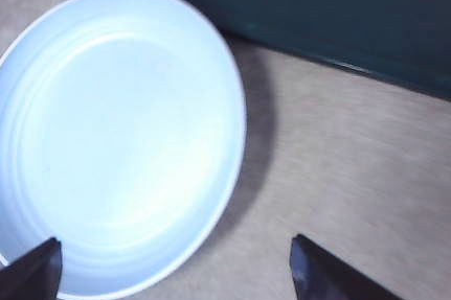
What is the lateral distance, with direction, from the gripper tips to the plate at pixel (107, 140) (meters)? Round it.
0.05m to the left
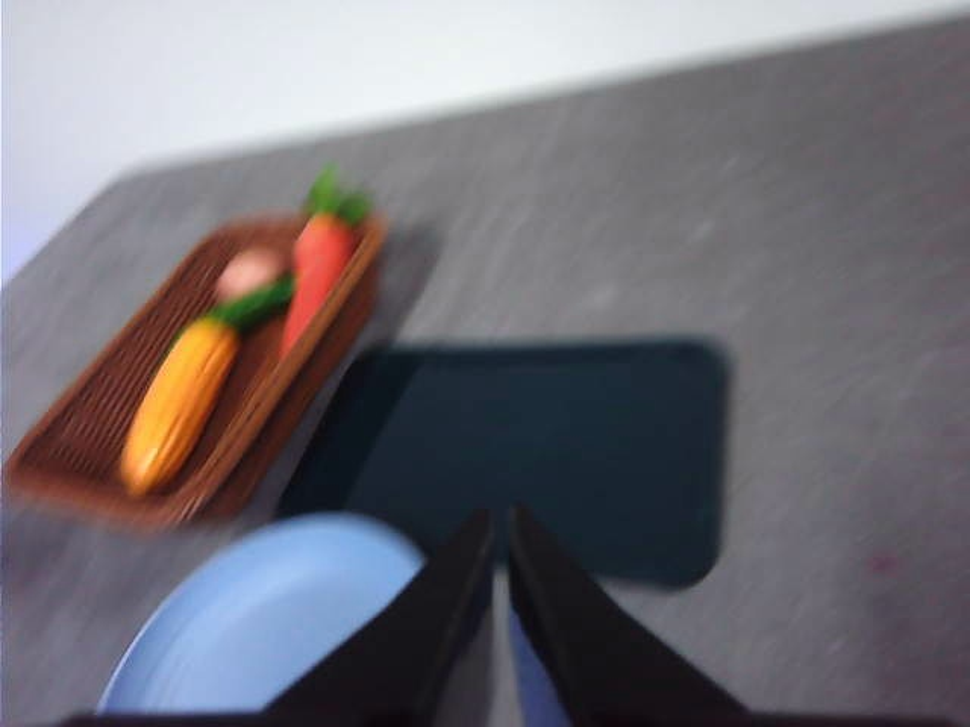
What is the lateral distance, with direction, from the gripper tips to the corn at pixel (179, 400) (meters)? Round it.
0.22m to the left
